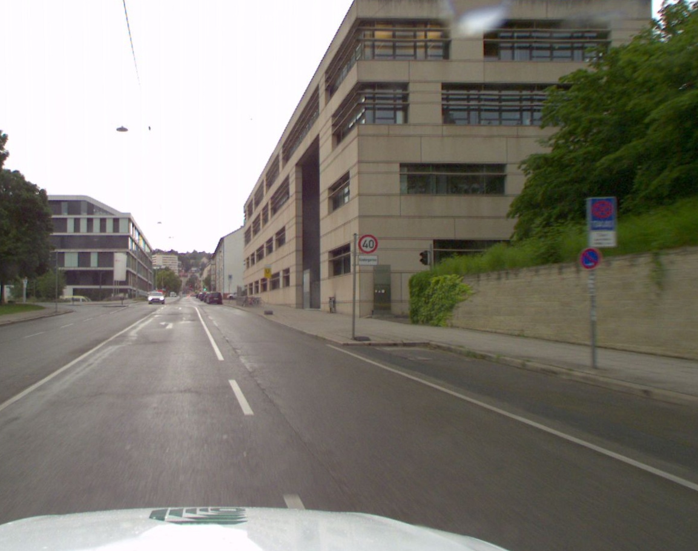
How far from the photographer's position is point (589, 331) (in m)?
16.9

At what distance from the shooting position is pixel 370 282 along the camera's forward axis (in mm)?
33561

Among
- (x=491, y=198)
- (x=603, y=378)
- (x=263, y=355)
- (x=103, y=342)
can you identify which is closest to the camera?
(x=603, y=378)

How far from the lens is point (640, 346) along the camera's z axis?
15.2m

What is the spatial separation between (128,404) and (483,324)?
16.3 metres

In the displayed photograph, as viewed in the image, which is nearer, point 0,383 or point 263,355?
point 0,383

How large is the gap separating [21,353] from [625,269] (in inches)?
571

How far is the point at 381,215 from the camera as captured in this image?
34.0 metres

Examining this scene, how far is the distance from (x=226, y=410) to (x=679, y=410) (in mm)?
6255

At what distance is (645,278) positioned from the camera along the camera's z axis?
50.1 feet

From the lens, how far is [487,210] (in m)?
35.5

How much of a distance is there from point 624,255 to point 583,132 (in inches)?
303

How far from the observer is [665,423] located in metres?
8.15

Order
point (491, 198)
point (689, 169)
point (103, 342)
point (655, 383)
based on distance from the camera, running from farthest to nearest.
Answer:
point (491, 198) > point (689, 169) > point (103, 342) > point (655, 383)

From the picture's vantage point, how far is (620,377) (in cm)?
1139

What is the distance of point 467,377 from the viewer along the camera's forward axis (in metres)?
11.5

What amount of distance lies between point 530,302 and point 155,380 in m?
12.9

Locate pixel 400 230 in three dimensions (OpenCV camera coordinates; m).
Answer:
(2.33, -2.46, 34.18)

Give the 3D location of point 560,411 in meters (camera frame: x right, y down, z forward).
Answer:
(2.53, 1.73, 8.54)

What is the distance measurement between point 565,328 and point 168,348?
1061 centimetres

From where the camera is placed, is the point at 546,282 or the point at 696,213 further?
the point at 546,282

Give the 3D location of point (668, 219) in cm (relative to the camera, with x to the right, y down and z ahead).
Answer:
(651, -119, 1510)

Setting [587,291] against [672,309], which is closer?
[672,309]
